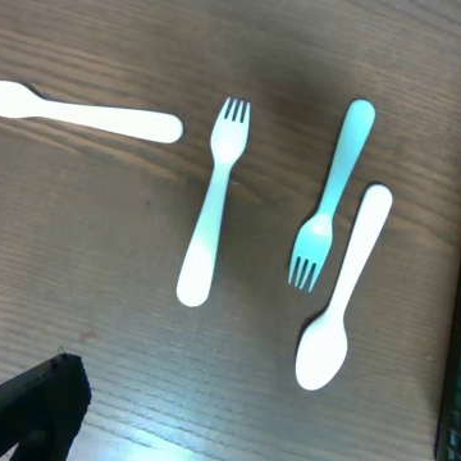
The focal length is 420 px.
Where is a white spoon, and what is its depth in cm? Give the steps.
Location: (322, 345)
Edge pixels: (308, 390), (377, 184)
Span in pixels = √((377 − 308)² + (390 − 184)²) = 217 px
Real span ≈ 16.0 cm
Depth = focal length × real span ÷ span in pixels = 420 × 16.0 ÷ 217 = 31.0 cm
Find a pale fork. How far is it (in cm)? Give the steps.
Location: (231, 129)
Edge pixels: (190, 307), (238, 99)
Span in pixels = √((238 − 190)² + (307 − 99)²) = 213 px
Real span ≈ 16.1 cm
Depth = focal length × real span ÷ span in pixels = 420 × 16.1 ÷ 213 = 31.7 cm
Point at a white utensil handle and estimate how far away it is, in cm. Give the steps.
Location: (377, 204)
Edge pixels: (337, 315), (382, 186)
Span in pixels = √((382 − 337)² + (315 − 186)²) = 137 px
Real span ≈ 10.5 cm
Depth = focal length × real span ÷ span in pixels = 420 × 10.5 ÷ 137 = 32.2 cm
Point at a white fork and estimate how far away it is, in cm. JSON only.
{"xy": [0, 97], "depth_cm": 29.8}
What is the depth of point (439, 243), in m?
0.33
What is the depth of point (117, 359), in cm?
27.9
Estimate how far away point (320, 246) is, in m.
0.31
